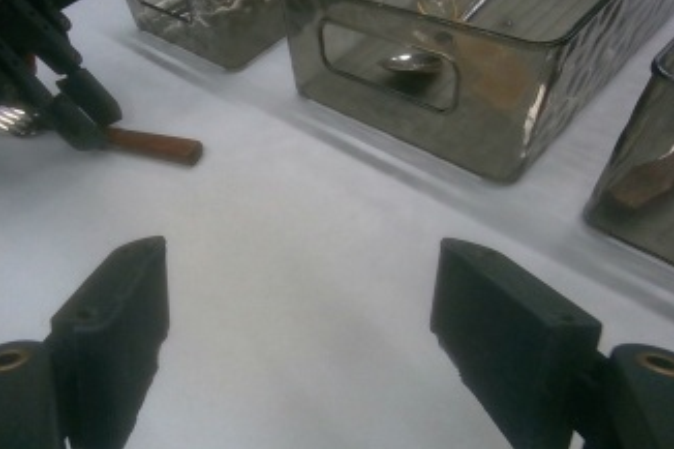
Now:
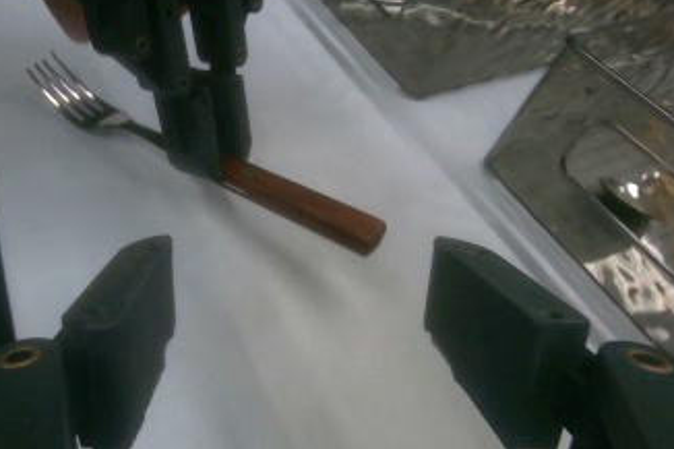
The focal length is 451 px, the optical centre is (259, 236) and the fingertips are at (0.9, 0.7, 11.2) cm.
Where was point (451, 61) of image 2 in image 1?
[246, 30]
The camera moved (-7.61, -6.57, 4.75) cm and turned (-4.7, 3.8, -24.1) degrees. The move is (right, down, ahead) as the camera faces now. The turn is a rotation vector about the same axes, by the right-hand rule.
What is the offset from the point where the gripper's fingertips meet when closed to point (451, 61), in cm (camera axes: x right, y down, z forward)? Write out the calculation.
Match in image 1: (246, 30)
Lens distortion: small
Without the rotation = (246, 30) rotated by (4.7, -3.8, 24.1) degrees = (312, -8)
Shift in x = 312 − 451 = -139 px
Pixels from centre = 312 − 259 = 53 px
Depth = (focal length × move right − pixels from centre × move ahead) / shift = (451 × (-7.61) − 53 × 4.75) / (-139) = (-3432.11 − 251.75) / (-139) = -3683.86 / (-139) = 26.5 cm
Right of the camera ≈ 11.4 cm
Down from the camera ≈ -10.4 cm
Offset = (right, down, depth) − fingertips = (11.4, -10.4, 26.5) − (0.9, 0.7, 11.2) = (10.5, -11.1, 15.3) cm
Would closing now pinch that exact spot? no
